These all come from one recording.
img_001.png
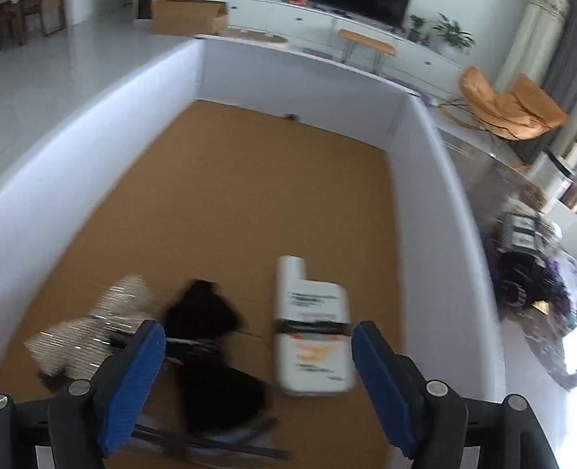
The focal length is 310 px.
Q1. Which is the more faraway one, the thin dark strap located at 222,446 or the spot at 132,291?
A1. It's the spot at 132,291.

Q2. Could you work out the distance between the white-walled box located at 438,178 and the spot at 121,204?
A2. That's roughly 28.3 centimetres.

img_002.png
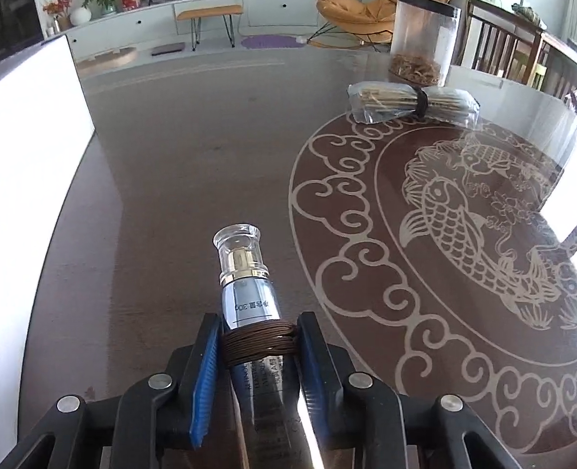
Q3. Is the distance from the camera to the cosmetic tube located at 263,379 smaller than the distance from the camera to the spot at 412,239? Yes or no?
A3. yes

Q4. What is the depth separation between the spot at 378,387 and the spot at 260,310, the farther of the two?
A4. 3.2 centimetres.

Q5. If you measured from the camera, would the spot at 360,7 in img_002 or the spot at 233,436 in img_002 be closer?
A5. The spot at 233,436 in img_002 is closer.

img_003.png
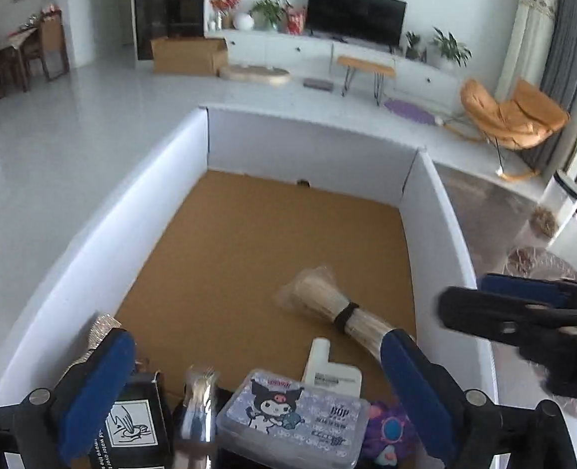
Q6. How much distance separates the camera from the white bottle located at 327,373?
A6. That's 22.4 centimetres.

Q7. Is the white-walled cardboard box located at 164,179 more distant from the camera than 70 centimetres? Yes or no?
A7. no

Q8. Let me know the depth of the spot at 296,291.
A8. Approximately 30.3 centimetres.

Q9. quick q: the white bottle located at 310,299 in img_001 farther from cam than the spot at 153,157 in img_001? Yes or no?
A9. no

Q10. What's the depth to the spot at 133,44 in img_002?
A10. About 197.0 centimetres.

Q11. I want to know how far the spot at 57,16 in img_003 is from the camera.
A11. 211.9 centimetres from the camera.

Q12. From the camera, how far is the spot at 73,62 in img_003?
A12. It's 262.5 centimetres away.

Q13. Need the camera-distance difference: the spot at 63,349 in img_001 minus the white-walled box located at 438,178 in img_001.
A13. I'd say -10.4 centimetres.

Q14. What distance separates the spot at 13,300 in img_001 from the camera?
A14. 14.9 centimetres or so.

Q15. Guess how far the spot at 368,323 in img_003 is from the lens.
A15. Depth: 25.2 centimetres.

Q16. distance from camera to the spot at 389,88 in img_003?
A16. It's roughly 244.3 centimetres from the lens.

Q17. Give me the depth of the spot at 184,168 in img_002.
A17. Looks like 19.8 centimetres.

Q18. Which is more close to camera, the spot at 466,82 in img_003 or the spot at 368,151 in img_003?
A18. It looks like the spot at 368,151 in img_003 is nearer.

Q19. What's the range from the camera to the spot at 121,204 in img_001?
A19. Roughly 24.9 centimetres from the viewpoint.

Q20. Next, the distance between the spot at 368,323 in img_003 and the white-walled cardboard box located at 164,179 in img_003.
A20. Straight line: 25.6 centimetres.

